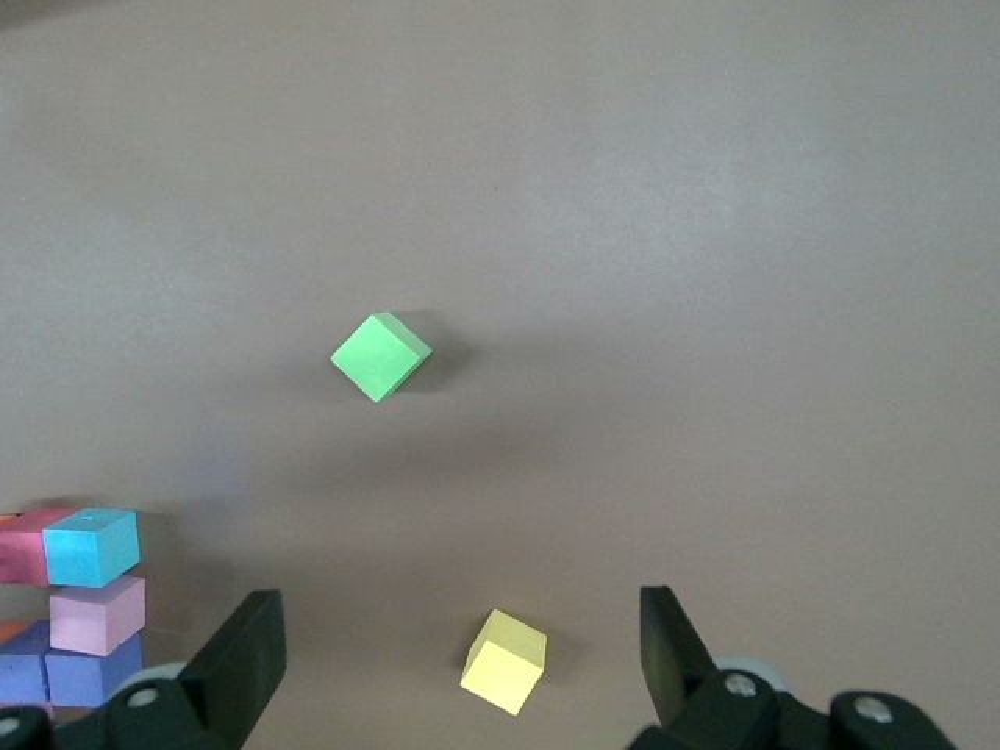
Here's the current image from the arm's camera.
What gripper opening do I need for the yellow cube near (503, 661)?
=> 7.3 centimetres
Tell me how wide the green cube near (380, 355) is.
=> 7.4 centimetres
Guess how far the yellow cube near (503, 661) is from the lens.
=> 59.0 centimetres
